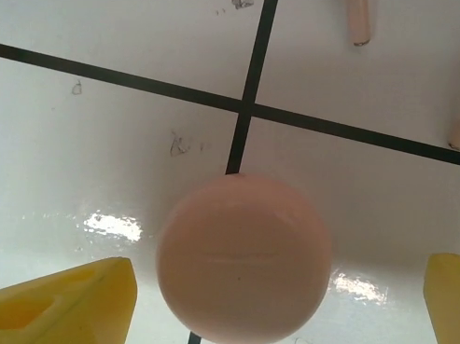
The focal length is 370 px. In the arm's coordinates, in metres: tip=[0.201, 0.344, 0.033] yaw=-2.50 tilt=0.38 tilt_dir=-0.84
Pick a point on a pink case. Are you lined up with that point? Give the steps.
Pink case: at (243, 270)
Spot straight below the gripper: (279, 266)
Error right in the image ≈ -0.010 m
Error up in the image ≈ -0.001 m
Image right, in the arm's axes = (cos(yaw), sin(yaw)) = (cos(-2.50), sin(-2.50)) = (-0.801, -0.598)
Image up, in the arm's axes = (-sin(yaw), cos(yaw)) = (0.598, -0.801)
Move = error right × image right + error up × image up = -0.010 × (-0.801, -0.598) + (-0.001) × (0.598, -0.801) = (0.007, 0.007) m
Target = tip + move = (0.201, 0.344) + (0.007, 0.007) = (0.208, 0.351) m
Distance to move = √(0.007² + 0.007²) = 0.010 m
Lined up (within 0.02 m)? 0.010 < 0.02, so yes
